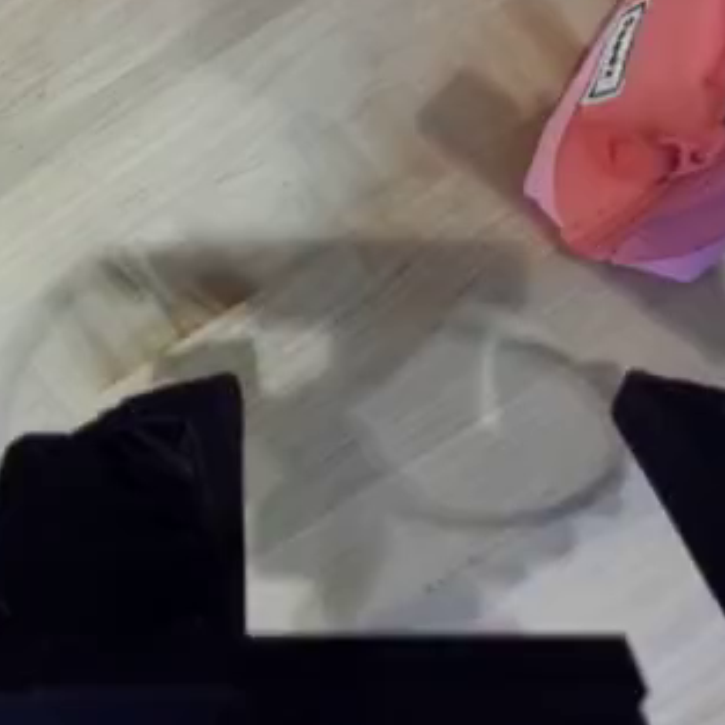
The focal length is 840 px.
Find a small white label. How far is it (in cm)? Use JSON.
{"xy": [608, 82], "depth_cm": 30.2}
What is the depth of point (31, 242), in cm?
35.0
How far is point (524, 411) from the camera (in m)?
0.342
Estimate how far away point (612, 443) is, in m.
0.341
